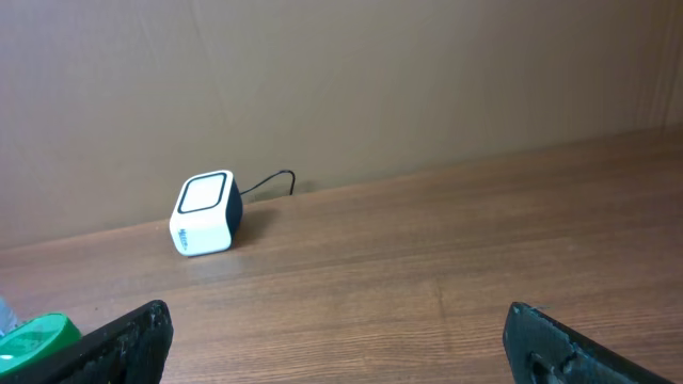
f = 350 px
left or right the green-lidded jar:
left
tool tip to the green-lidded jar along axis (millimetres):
140
